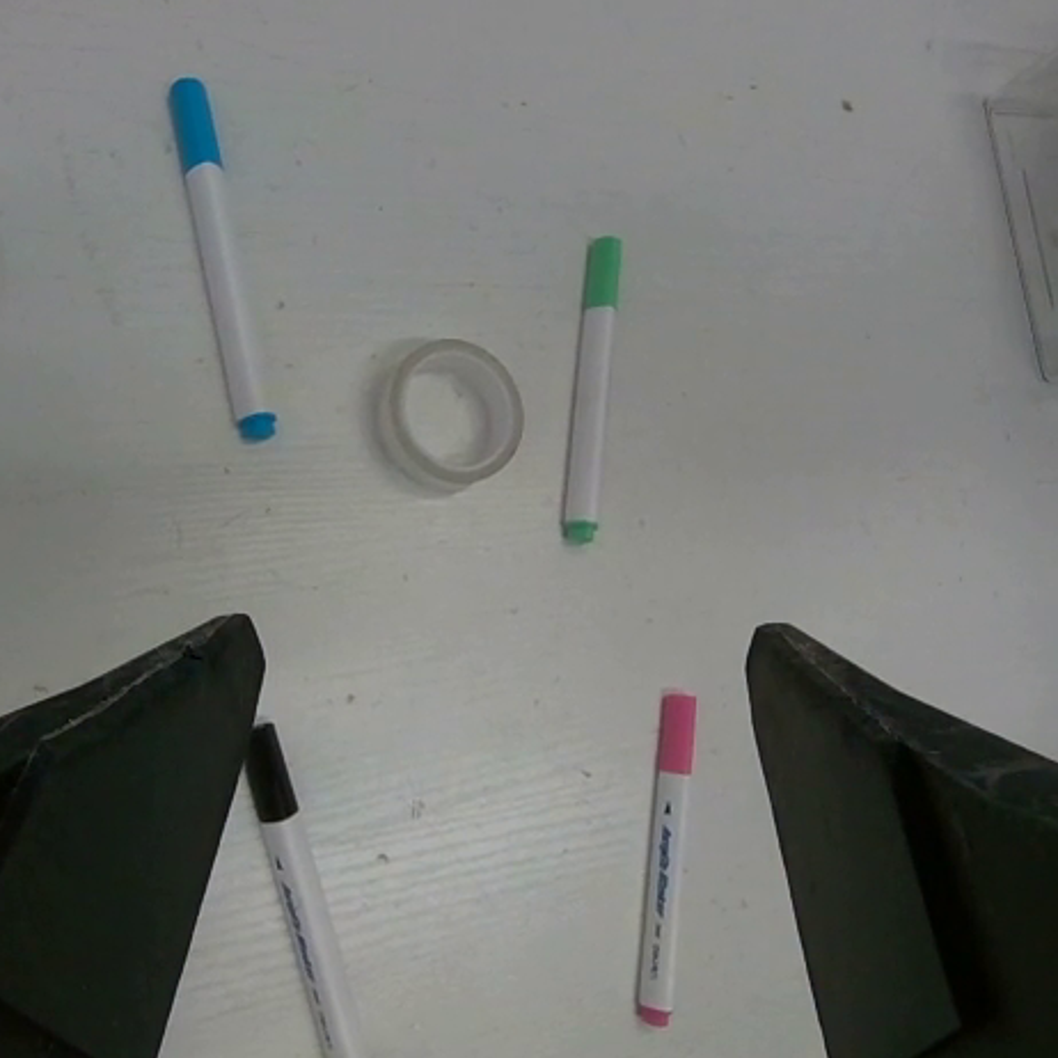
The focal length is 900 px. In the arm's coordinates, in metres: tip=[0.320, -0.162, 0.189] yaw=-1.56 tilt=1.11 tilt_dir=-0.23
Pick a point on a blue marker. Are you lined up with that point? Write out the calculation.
Blue marker: pixel (200, 159)
Spot straight below the gripper: (305, 668)
Offset right in the picture: about -0.045 m
Offset up in the picture: about 0.166 m
Picture right, in the arm's axes = (cos(yaw), sin(yaw)) = (cos(-1.56), sin(-1.56)) = (0.011, -1.000)
Picture up, in the arm's axes = (-sin(yaw), cos(yaw)) = (1.000, 0.011)
Move = offset right * picture right + offset up * picture up = -0.045 * (0.011, -1.000) + 0.166 * (1.000, 0.011) = (0.166, 0.047) m
Goal = tip + move = (0.320, -0.162) + (0.166, 0.047) = (0.486, -0.115) m
Length of the move = sqrt(0.166^2 + 0.047^2) = 0.173 m
Lined up (within 0.02 m)? 0.173 >= 0.02, so no
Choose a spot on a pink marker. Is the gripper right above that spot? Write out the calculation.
Pink marker: pixel (678, 708)
Spot straight below the gripper: (305, 668)
Offset right in the picture: about 0.144 m
Offset up in the picture: about -0.014 m
Picture right, in the arm's axes = (cos(yaw), sin(yaw)) = (cos(-1.56), sin(-1.56)) = (0.011, -1.000)
Picture up, in the arm's axes = (-sin(yaw), cos(yaw)) = (1.000, 0.011)
Move = offset right * picture right + offset up * picture up = 0.144 * (0.011, -1.000) + (-0.014) * (1.000, 0.011) = (-0.012, -0.144) m
Goal = tip + move = (0.320, -0.162) + (-0.012, -0.144) = (0.308, -0.306) m
Length of the move = sqrt((-0.012)^2 + (-0.144)^2) = 0.144 m
Lined up (within 0.02 m)? 0.144 >= 0.02, so no
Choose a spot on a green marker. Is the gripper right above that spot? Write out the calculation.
Green marker: pixel (603, 269)
Spot straight below the gripper: (305, 668)
Offset right in the picture: about 0.106 m
Offset up in the picture: about 0.158 m
Picture right, in the arm's axes = (cos(yaw), sin(yaw)) = (cos(-1.56), sin(-1.56)) = (0.011, -1.000)
Picture up, in the arm's axes = (-sin(yaw), cos(yaw)) = (1.000, 0.011)
Move = offset right * picture right + offset up * picture up = 0.106 * (0.011, -1.000) + 0.158 * (1.000, 0.011) = (0.159, -0.104) m
Goal = tip + move = (0.320, -0.162) + (0.159, -0.104) = (0.479, -0.266) m
Length of the move = sqrt(0.159^2 + (-0.104)^2) = 0.190 m
Lined up (within 0.02 m)? 0.190 >= 0.02, so no
